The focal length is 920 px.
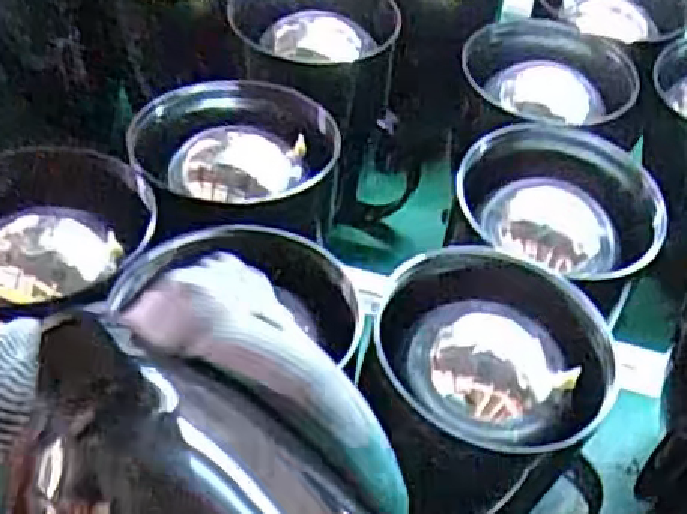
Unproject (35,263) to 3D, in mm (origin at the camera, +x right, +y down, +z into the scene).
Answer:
(-172, 4, 534)

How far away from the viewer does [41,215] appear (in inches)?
21.56

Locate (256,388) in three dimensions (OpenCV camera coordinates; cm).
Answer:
(-2.5, 3.8, 26.7)

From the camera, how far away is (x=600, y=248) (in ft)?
1.903

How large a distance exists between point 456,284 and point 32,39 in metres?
0.508

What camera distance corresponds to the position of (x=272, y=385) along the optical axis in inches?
10.47

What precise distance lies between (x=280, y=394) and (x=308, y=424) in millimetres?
12

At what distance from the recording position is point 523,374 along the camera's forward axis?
19.54 inches

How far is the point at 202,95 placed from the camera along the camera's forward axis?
24.97 inches

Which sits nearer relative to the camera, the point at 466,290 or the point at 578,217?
the point at 466,290

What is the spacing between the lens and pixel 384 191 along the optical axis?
802 mm

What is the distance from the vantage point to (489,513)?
0.509 metres

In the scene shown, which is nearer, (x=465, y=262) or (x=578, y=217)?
(x=465, y=262)

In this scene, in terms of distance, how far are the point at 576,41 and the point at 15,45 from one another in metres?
0.490

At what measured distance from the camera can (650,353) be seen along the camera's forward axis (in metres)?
0.713

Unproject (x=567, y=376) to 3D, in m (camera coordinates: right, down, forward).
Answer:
(0.121, 0.064, 0.488)

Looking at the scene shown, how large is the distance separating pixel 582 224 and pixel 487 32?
19.9 centimetres

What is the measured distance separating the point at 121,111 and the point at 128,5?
0.113 meters

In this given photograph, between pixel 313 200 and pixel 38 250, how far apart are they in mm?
329

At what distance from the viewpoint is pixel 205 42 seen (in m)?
0.742
